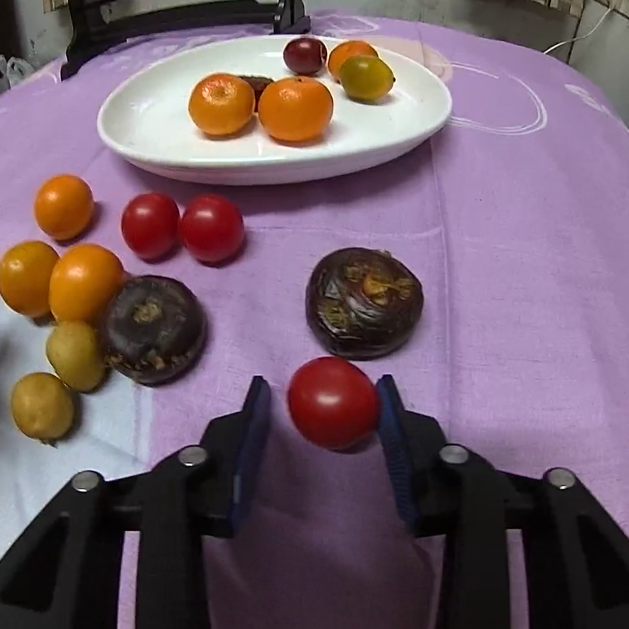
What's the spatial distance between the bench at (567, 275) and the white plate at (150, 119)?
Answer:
Around 30.0 cm, point to point.
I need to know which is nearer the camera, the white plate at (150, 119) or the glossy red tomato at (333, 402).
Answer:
The glossy red tomato, it seems.
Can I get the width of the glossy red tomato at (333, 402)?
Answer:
It's about 2.9 cm across.
